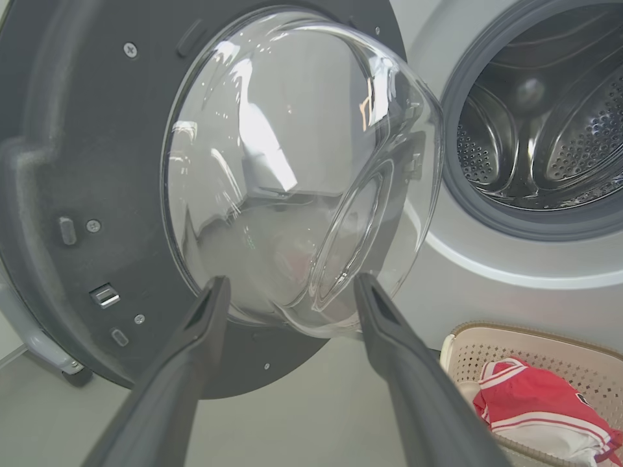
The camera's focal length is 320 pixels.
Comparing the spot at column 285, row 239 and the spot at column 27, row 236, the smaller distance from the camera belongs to the spot at column 27, row 236.
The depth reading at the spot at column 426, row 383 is 6.4 centimeters.
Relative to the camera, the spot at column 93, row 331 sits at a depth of 17.3 centimeters.
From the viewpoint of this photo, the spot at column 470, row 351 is 55.0 centimeters away.
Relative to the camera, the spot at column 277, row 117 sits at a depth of 20.7 centimeters.
